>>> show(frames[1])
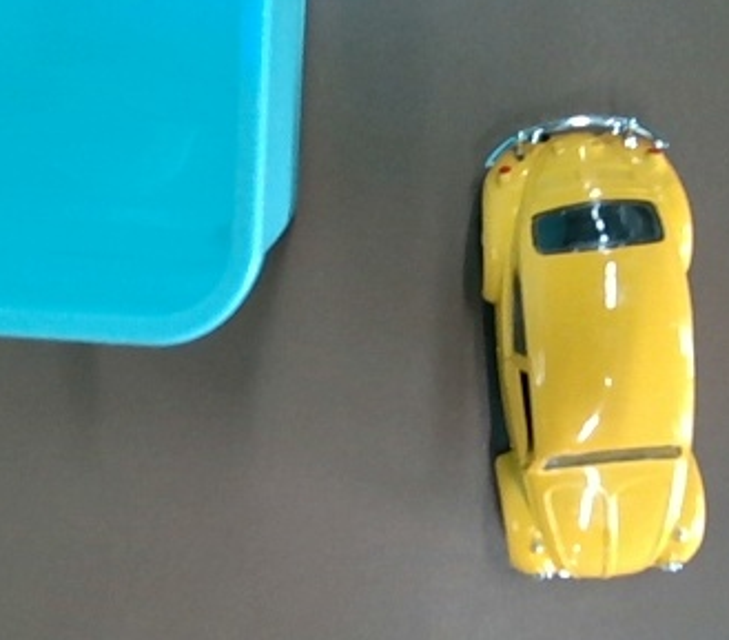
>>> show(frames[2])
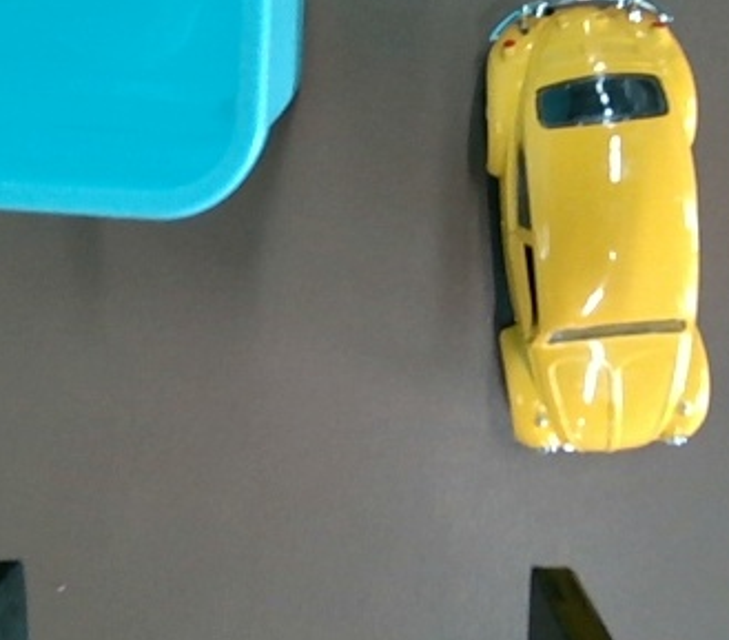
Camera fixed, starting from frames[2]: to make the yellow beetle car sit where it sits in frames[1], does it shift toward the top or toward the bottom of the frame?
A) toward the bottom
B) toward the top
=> A
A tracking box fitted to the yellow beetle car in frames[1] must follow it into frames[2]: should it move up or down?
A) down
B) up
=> B
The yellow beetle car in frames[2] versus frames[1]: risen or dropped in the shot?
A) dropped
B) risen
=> B
